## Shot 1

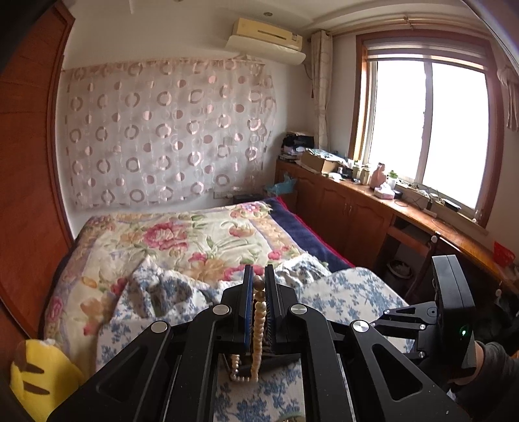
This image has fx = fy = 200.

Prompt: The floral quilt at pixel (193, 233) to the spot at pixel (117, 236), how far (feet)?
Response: 1.6ft.

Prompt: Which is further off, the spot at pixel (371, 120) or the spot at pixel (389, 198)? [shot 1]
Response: The spot at pixel (371, 120).

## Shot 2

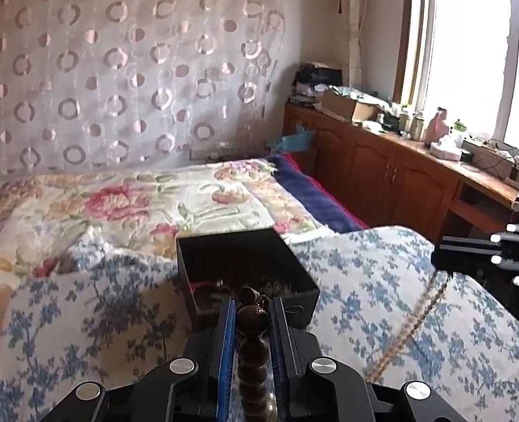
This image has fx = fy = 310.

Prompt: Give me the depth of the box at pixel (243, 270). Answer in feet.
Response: 1.3ft.

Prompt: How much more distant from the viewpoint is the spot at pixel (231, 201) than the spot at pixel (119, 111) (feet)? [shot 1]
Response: 3.1ft.

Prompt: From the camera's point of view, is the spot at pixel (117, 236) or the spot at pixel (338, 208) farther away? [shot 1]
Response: The spot at pixel (338, 208).

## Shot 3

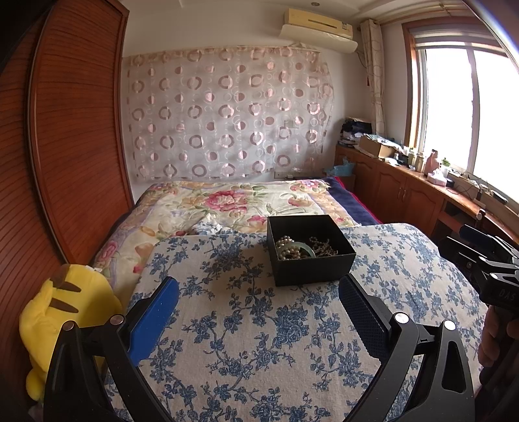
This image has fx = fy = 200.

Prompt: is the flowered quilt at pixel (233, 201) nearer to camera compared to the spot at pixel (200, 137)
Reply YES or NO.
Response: YES.

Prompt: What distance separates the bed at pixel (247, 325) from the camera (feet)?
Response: 0.8ft.

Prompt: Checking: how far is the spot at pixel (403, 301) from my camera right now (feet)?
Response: 0.8ft.

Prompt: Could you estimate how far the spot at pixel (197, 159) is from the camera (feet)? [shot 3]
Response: 6.6ft.

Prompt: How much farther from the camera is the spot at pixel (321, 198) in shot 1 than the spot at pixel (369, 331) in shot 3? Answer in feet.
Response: 5.6ft.

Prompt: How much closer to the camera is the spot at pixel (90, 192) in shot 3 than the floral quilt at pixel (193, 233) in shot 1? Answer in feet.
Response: 1.4ft.

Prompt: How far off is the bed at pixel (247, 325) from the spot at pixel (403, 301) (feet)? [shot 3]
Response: 0.9ft.

